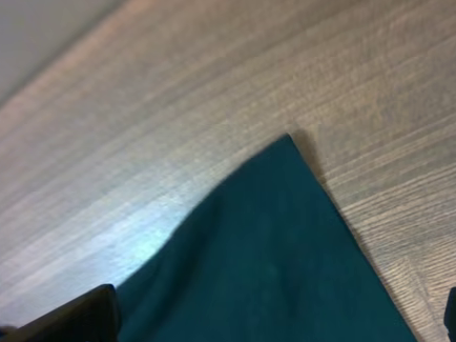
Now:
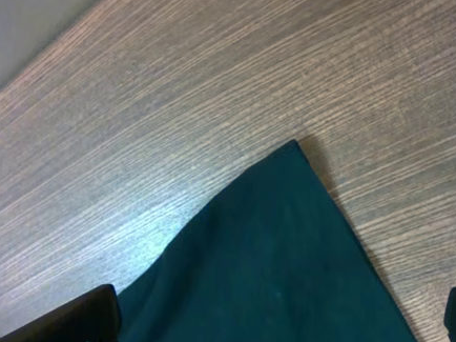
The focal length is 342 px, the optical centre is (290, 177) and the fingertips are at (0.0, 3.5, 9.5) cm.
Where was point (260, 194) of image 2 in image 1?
[258, 183]
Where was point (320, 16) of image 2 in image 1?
[308, 26]
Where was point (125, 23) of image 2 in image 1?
[133, 33]
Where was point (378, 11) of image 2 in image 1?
[358, 22]
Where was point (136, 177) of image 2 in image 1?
[144, 170]
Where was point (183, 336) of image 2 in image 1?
[187, 314]
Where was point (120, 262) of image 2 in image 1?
[129, 249]
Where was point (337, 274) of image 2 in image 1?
[326, 252]
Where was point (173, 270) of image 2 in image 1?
[179, 255]
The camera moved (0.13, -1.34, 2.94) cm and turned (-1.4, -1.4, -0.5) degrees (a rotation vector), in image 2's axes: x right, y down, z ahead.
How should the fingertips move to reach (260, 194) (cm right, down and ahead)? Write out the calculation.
Match in image 1: (258, 183)
Lens distortion: small
Corrected for the turn = (258, 183) rotated by (1.4, 1.4, 0.5) degrees = (266, 174)
Disparity in y = 174 − 194 = -20 px
Pixels from centre = 174 − 177 = -3 px
Depth = (focal length × move down − pixels from centre × move ahead) ÷ disparity = (342 × (-1.34) − (-3) × 2.94) ÷ (-20) = (-458.28 − (-8.82)) ÷ (-20) = -449.46 ÷ (-20) = 22.5 cm
Right of the camera = (x − centre x) × depth ÷ focal length = (260 − 290) × 22.5 ÷ 342 = -2.0 cm
Down from the camera = (y − centre y) × depth ÷ focal length = (194 − 177) × 22.5 ÷ 342 = 1.1 cm
From the fingertips = (right, down, depth) − fingertips = (-2.0, 1.1, 22.5) − (0.0, 3.5, 9.5) = (-2.0, -2.4, 13.0) cm
Between the fingers? no
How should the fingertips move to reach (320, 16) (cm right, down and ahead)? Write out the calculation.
Match in image 1: (308, 26)
Lens distortion: small
Corrected for the turn = (308, 26) rotated by (1.4, 1.4, 0.5) degrees = (318, 16)
Disparity in x = 318 − 320 = -2 px, too small to triangulate
Depth by eye ≈ 20.8 cm
Right of the camera = (x − centre x) × depth ÷ focal length = (320 − 290) × 20.8 ÷ 342 = 1.8 cm
Down from the camera = (y − centre y) × depth ÷ focal length = (16 − 177) × 20.8 ÷ 342 = -9.8 cm
From the fingertips = (right, down, depth) − fingertips = (1.8, -9.8, 20.8) − (0.0, 3.5, 9.5) = (1.8, -13.3, 11.3) cm
Between the fingers? no
